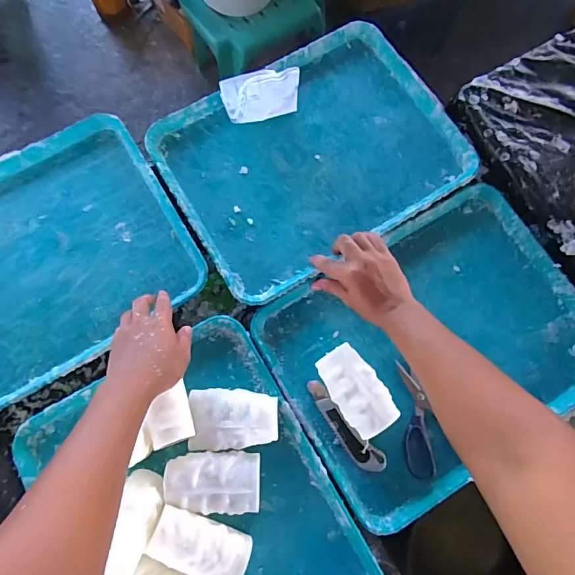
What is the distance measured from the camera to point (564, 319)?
616 mm

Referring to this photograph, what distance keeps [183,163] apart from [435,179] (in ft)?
1.325

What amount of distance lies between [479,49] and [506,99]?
137.1 cm

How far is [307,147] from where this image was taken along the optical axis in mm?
683

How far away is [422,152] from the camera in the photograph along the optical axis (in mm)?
682

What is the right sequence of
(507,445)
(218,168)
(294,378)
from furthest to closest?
(218,168)
(294,378)
(507,445)

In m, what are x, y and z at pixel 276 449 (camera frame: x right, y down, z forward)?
(-0.015, 0.221, 0.570)

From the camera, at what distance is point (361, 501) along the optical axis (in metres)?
0.552

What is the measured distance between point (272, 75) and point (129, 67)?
3.835ft

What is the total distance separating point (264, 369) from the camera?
0.589 metres

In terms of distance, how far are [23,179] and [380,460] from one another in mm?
680

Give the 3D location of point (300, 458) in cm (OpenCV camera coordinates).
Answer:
(1.8, 23.4, 56.8)

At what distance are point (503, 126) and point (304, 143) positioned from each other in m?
0.306

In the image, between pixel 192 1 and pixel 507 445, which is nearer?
pixel 507 445

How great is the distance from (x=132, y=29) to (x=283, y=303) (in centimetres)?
148.0

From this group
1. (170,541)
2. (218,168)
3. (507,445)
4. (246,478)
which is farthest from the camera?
(218,168)

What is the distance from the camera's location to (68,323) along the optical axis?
1.963 feet

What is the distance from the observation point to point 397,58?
27.59 inches

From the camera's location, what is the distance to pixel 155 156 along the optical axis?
661 mm

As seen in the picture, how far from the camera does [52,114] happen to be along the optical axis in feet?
4.613

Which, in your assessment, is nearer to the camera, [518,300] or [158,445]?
[158,445]

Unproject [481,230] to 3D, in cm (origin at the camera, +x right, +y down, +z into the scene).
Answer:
(30.4, -8.9, 65.0)

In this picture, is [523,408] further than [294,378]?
No
